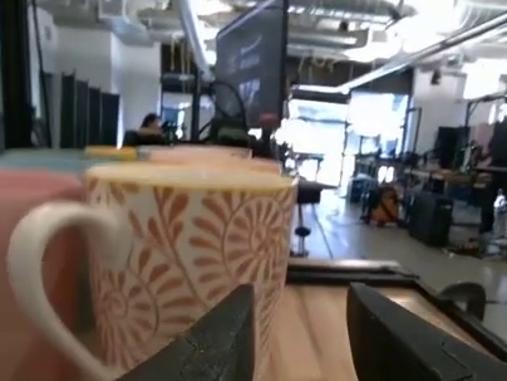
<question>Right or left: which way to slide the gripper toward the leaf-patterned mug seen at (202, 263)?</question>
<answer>Left.</answer>
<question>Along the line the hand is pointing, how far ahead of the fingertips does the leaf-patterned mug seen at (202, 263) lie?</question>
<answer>0.026 m.</answer>
